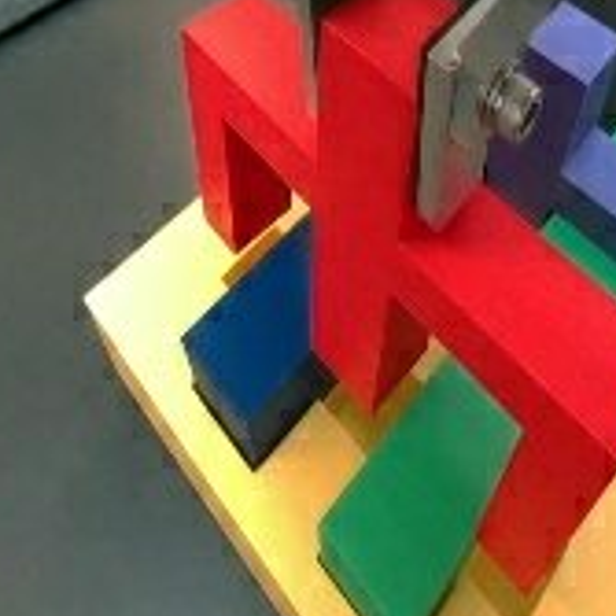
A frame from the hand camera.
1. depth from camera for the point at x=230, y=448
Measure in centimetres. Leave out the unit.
22.5
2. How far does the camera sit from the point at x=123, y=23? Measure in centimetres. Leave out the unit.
42.7
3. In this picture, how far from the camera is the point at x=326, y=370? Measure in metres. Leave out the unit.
0.226
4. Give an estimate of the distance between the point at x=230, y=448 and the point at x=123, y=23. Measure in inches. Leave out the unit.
11.9
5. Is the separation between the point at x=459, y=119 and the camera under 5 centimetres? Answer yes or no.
no
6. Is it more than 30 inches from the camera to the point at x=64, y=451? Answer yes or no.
no
